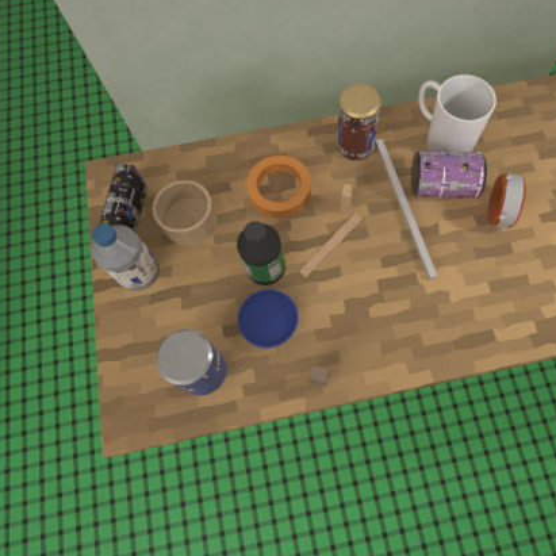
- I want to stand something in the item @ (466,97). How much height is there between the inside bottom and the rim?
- around 11.9 cm
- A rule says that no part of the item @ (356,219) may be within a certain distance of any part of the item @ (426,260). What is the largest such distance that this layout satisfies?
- around 6.8 cm
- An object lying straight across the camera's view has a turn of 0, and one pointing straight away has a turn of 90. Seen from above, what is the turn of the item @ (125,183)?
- around 82°
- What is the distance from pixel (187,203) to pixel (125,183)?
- around 10.3 cm
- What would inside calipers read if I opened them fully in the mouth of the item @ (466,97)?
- around 8.5 cm
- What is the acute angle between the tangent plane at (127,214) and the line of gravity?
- around 1°
